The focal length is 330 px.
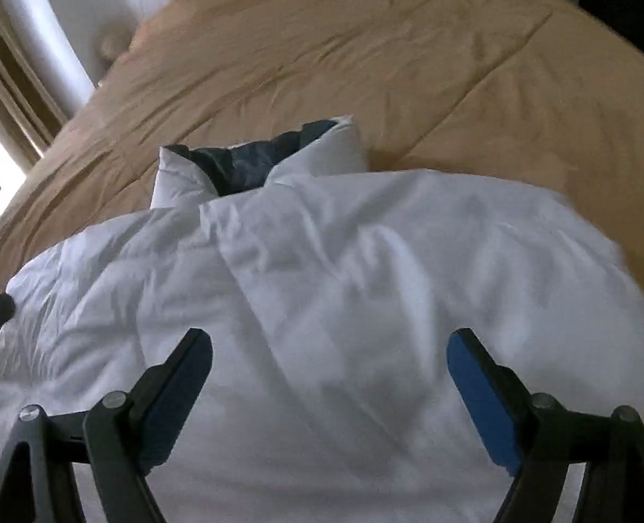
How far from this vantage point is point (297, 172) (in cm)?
23.2

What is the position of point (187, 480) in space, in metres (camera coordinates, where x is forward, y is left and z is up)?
(0.138, 0.071, -0.118)

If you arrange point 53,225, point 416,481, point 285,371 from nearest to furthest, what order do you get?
1. point 416,481
2. point 285,371
3. point 53,225

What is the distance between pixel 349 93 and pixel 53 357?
0.391 meters

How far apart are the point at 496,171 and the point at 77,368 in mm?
357

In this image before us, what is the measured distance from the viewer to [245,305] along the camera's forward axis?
0.186 meters

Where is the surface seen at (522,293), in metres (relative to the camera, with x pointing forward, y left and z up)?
(0.150, -0.104, -0.018)

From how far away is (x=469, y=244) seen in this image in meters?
0.171

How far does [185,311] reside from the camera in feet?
0.629

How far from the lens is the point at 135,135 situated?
40.0cm

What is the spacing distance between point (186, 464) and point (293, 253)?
138mm

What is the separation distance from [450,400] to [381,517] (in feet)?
0.205

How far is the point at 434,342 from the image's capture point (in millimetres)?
152

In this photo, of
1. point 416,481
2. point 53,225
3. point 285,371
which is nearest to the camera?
point 416,481

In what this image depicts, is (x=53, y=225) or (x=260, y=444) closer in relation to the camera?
(x=260, y=444)

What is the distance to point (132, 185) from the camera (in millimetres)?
334

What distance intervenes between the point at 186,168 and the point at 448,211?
223mm

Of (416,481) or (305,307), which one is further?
(305,307)

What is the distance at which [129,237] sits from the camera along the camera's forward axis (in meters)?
0.234

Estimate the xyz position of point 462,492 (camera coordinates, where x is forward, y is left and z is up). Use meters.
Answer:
(0.107, -0.059, -0.100)

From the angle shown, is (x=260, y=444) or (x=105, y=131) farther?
(x=105, y=131)

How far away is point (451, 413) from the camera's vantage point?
13.1 centimetres

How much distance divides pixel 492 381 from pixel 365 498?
0.282ft
